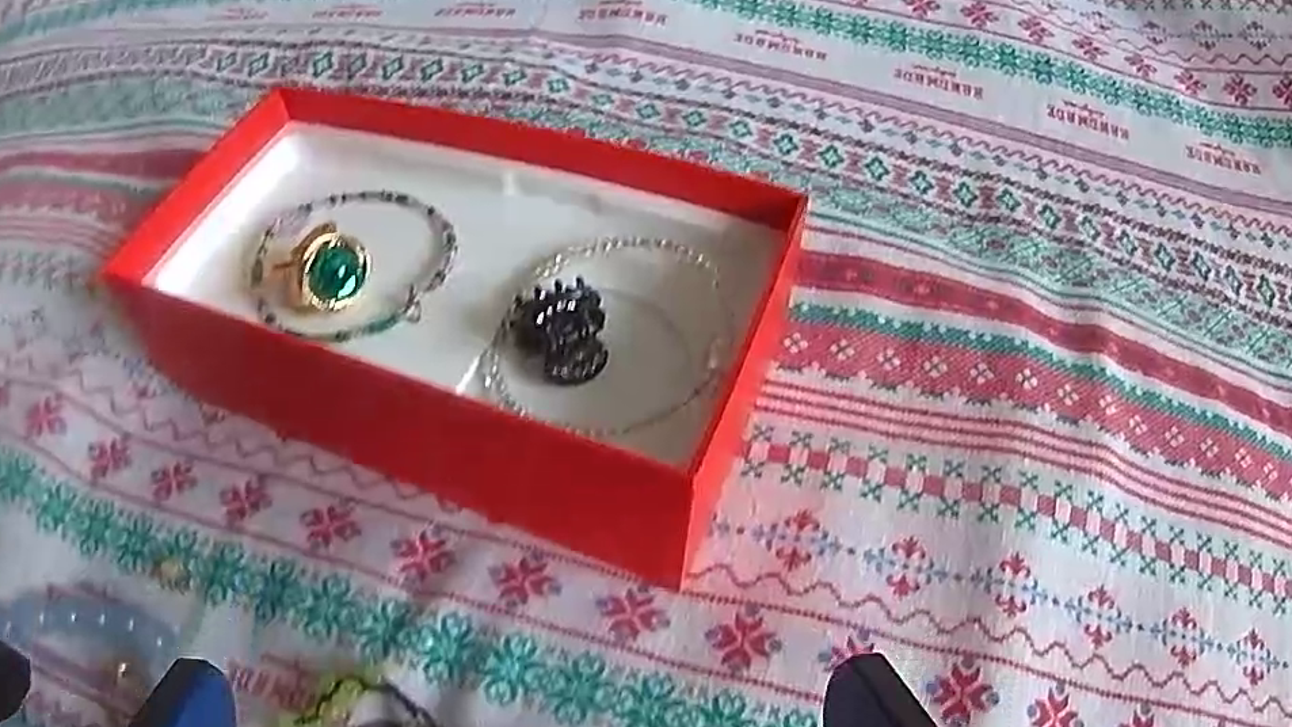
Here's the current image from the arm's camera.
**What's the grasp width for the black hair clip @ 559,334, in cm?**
Somewhere near 2.3 centimetres.

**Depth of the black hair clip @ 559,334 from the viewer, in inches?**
Its depth is about 7.8 inches.

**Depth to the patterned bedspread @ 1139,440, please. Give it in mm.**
Roughly 206 millimetres from the viewpoint.

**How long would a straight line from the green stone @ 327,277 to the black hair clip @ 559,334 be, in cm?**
It comes to 6.5 centimetres.

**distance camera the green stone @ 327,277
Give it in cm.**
The depth is 21.5 centimetres.

